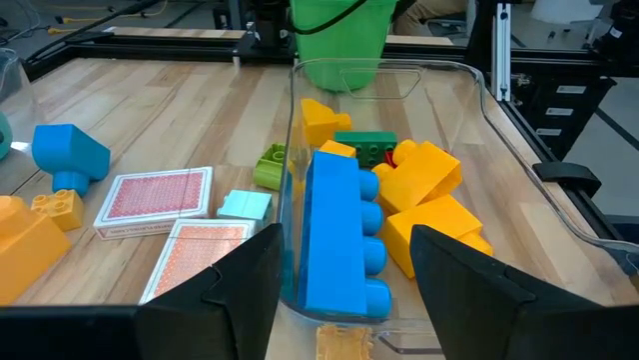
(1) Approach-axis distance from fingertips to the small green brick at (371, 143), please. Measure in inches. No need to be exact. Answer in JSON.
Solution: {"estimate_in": 9}
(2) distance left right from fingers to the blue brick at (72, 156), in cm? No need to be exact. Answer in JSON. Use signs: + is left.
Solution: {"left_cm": 23}
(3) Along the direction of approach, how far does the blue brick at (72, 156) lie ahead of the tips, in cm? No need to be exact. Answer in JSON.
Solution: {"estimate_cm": 18}
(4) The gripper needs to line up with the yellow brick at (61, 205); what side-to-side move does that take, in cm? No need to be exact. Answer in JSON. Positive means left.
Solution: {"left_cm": 23}
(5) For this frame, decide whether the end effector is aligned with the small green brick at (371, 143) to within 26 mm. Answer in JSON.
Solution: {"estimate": false}
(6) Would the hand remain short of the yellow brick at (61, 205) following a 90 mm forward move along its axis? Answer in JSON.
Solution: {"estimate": true}
